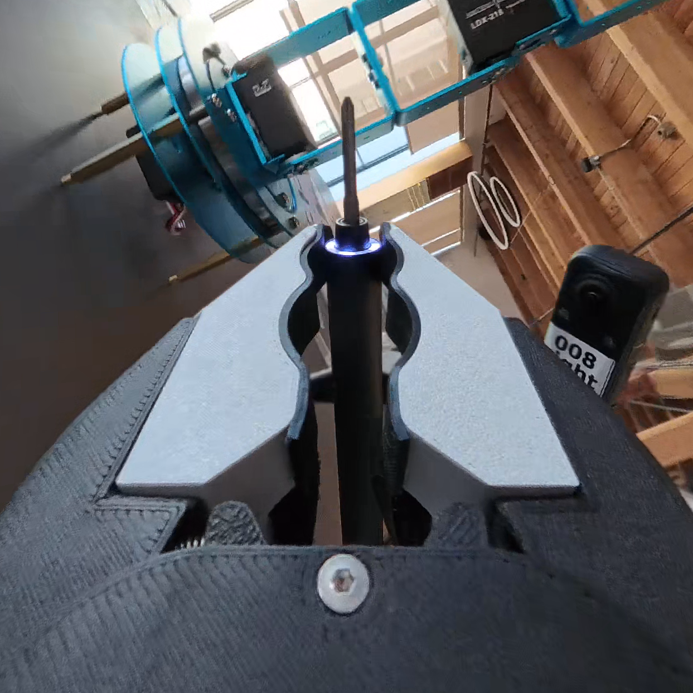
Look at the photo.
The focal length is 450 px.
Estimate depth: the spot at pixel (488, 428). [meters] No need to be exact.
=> I'd say 0.07 m.
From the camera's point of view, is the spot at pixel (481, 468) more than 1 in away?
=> Yes.
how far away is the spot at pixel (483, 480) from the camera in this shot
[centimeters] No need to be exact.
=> Depth: 7 cm.
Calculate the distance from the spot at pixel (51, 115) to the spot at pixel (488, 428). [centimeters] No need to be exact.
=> The distance is about 23 cm.
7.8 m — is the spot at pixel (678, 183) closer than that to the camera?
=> Yes.
